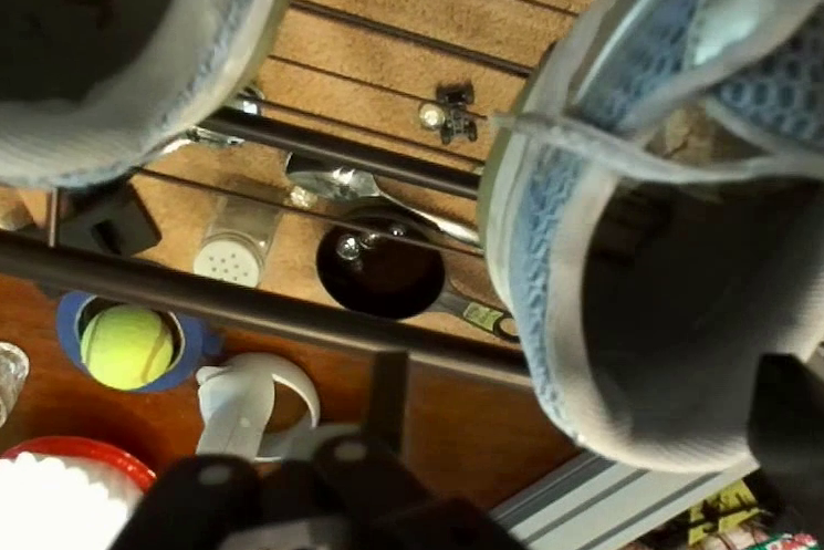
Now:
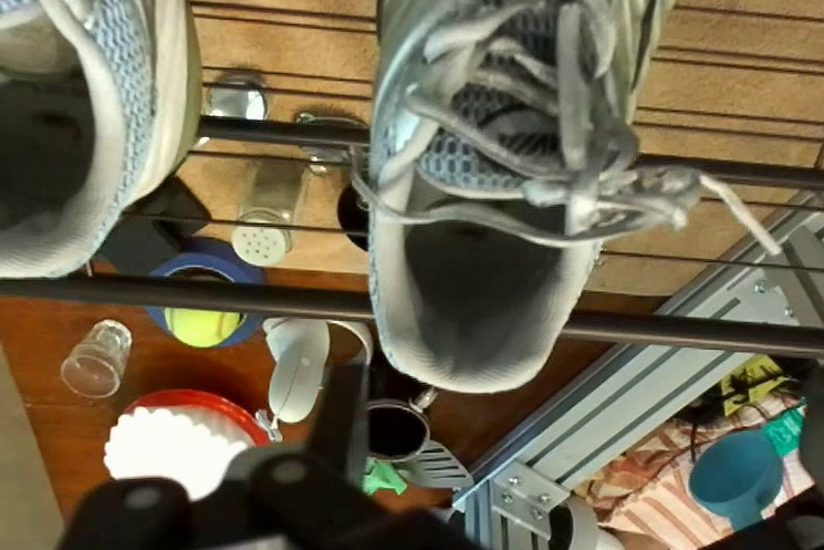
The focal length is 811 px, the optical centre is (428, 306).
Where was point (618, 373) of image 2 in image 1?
[584, 486]
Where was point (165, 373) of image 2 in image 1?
[61, 416]
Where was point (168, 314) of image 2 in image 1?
[86, 343]
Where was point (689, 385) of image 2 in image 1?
[659, 507]
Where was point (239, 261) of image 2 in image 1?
hidden
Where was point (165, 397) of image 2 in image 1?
[57, 445]
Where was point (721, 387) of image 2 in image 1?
[691, 513]
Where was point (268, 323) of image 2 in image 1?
[203, 372]
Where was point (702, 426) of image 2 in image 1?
out of view
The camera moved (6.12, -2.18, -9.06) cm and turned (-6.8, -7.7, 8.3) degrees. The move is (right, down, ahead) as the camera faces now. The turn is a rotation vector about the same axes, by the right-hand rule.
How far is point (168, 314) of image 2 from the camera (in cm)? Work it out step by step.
Same point in image 1: (86, 343)
Lens distortion: small
With the camera's turn undone = (86, 343) rotated by (6.8, 7.7, -8.3) degrees = (210, 286)
Shift in x = 210 − 168 = 42 px
Pixels from centre = 210 − 428 = -218 px
Depth = (focal length × move right − pixels from centre × move ahead) ÷ shift = (811 × 6.12 − (-218) × (-9.06)) ÷ 42 = (4963.32 − 1975.08) ÷ 42 = 2988.24 ÷ 42 = 71.1 cm
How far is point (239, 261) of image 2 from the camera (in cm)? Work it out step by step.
Same point in image 1: hidden, so can't triangulate
Estimated depth ≈ 71.0 cm
